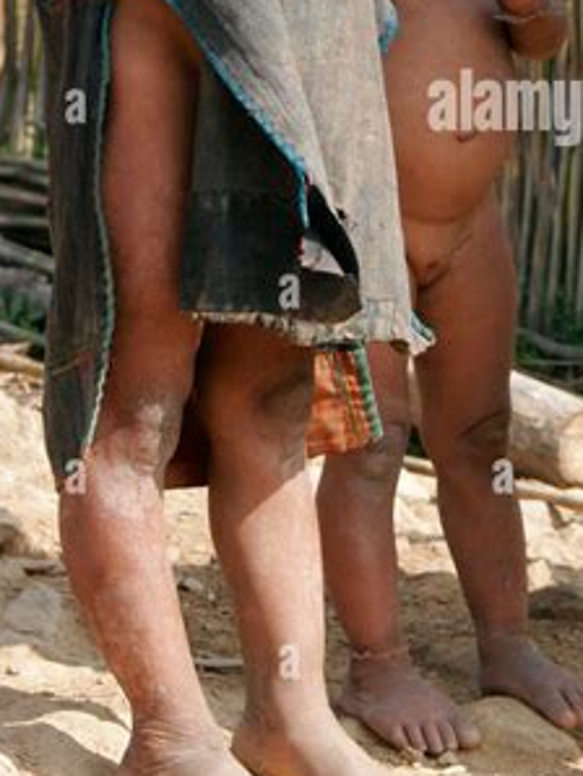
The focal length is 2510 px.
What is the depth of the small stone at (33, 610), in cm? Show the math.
Endpoints: (4, 610), (63, 610)
True span ≈ 8.1 cm
Apparent span = 63 − 4 = 59 px
Depth = focal length × true span ÷ apparent span = 2510 × 8.1 ÷ 59 = 344.6 cm
